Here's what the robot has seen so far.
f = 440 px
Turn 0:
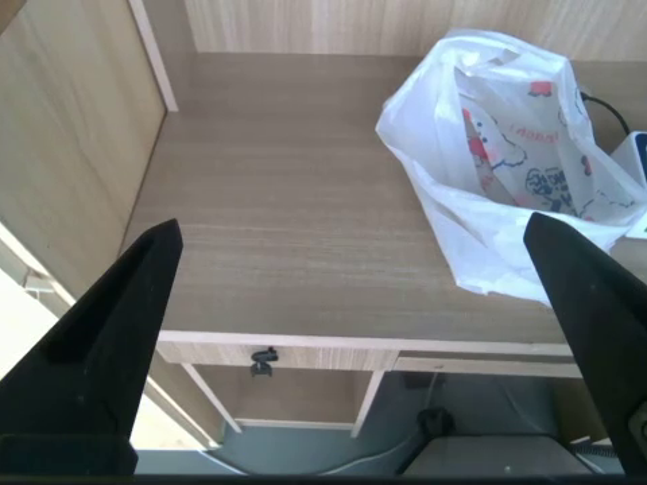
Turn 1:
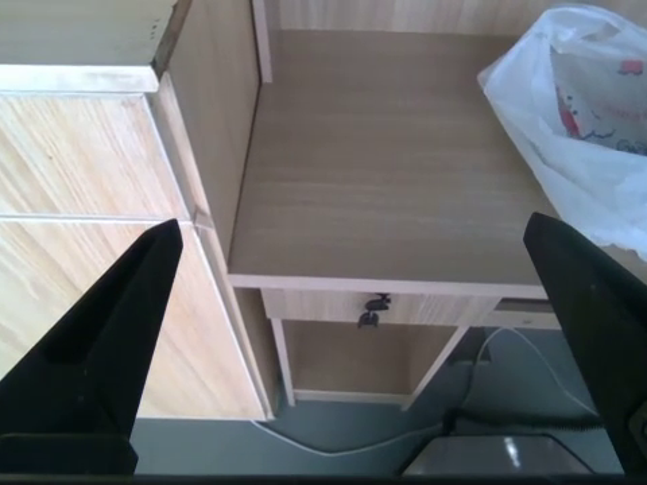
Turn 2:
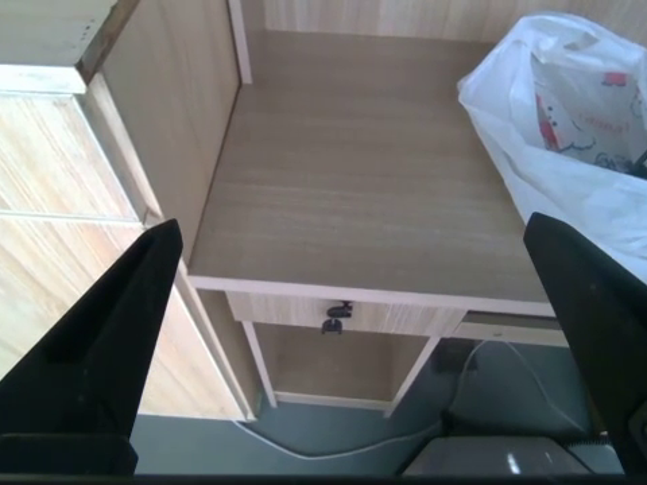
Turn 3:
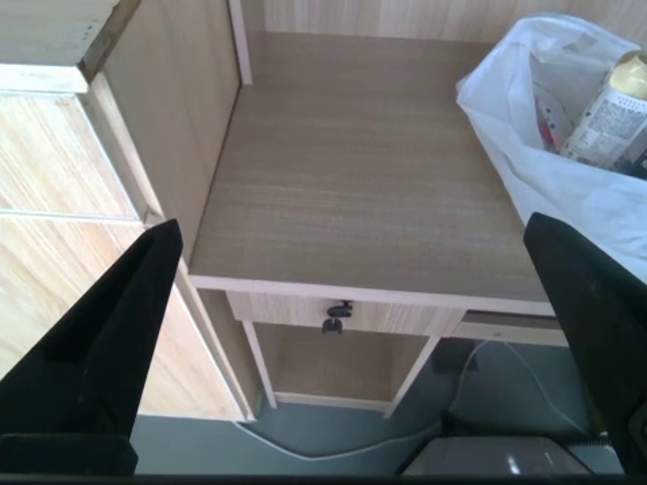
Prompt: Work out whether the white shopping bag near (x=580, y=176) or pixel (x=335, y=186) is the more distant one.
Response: pixel (x=335, y=186)

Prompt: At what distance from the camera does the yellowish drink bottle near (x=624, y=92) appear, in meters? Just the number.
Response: 0.487

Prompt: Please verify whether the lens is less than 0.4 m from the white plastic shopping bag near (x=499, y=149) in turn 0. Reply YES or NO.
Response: NO

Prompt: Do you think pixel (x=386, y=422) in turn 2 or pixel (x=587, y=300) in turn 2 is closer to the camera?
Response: pixel (x=587, y=300) in turn 2

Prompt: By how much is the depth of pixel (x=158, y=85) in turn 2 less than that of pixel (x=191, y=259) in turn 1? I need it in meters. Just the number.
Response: 0.062

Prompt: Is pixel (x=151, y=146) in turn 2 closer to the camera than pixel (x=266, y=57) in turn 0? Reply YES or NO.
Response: YES

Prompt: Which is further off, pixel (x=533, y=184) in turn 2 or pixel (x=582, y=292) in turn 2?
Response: pixel (x=533, y=184) in turn 2

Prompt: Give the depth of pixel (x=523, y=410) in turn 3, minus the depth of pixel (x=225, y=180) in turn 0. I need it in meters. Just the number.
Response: 0.539

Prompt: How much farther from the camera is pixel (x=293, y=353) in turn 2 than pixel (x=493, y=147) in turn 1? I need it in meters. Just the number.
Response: 0.442

